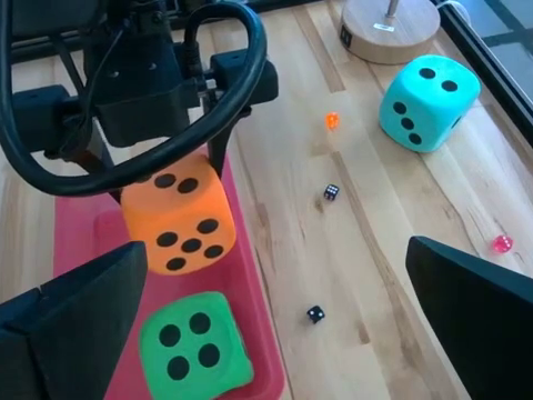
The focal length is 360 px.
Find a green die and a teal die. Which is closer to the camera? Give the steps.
Green die: at (194, 352), depth ≈ 28.2 cm
Teal die: at (428, 102), depth ≈ 38.7 cm
Comparison: 28.2 < 38.7
Closer to the camera: green die
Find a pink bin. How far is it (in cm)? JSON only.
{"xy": [81, 238], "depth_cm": 41.5}
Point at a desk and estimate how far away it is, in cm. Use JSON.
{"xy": [386, 279], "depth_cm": 37.8}
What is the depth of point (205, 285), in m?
0.39
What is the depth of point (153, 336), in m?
0.29
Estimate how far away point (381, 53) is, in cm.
51.0
